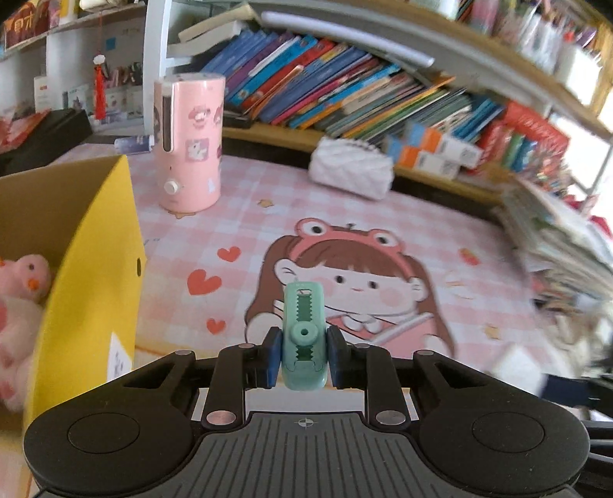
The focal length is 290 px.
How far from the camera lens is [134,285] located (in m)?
0.217

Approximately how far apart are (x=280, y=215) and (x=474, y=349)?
0.281 m

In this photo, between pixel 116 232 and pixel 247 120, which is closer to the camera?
pixel 116 232

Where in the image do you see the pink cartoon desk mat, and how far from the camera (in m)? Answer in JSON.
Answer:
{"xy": [384, 212], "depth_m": 0.425}

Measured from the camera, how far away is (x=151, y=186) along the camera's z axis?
1.218ft

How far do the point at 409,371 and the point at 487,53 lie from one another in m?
0.580

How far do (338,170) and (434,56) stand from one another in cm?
37.8

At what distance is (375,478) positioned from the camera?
4.0 cm

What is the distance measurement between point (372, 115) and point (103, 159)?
46.1 centimetres

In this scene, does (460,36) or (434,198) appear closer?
(460,36)

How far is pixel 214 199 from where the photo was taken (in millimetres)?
357

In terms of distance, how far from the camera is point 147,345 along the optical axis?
0.656ft

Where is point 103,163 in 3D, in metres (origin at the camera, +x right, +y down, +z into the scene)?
(-0.165, -0.072, 0.186)

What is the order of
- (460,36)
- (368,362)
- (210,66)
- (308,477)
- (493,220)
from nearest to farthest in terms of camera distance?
(308,477)
(368,362)
(460,36)
(210,66)
(493,220)

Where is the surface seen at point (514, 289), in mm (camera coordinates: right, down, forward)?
(313, 56, 350)

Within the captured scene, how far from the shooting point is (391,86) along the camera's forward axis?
465 mm

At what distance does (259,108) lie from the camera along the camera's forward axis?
0.500 meters

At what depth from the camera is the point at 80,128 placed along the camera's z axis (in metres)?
0.469
